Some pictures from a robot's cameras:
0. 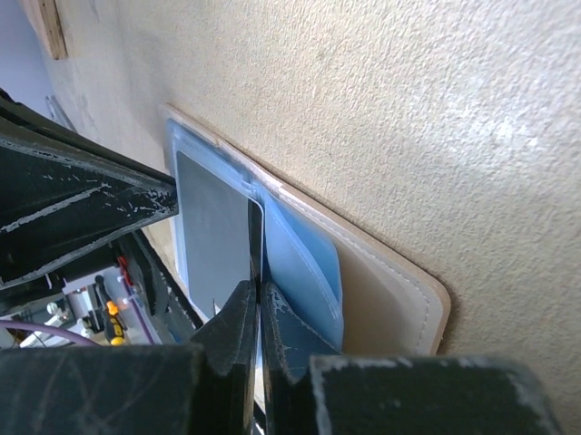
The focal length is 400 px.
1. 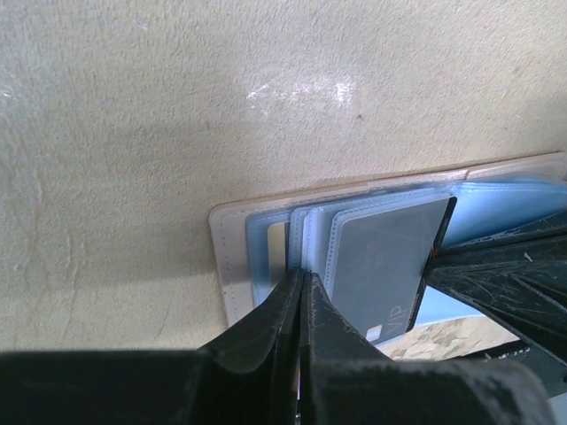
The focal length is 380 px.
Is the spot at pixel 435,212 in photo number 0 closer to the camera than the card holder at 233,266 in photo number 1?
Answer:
Yes
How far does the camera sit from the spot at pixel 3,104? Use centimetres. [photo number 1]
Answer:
9.7 cm
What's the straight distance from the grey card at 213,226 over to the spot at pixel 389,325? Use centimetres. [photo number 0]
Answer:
9.0 cm
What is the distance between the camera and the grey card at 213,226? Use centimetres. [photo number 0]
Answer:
16.6 cm
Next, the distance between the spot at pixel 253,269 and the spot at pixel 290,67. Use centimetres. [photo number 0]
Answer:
7.4 cm
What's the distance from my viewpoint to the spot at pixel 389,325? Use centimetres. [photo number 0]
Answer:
10.2 cm
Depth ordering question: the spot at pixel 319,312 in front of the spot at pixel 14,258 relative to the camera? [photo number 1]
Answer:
Yes
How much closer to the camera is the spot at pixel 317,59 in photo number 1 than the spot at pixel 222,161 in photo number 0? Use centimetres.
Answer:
3.7 cm
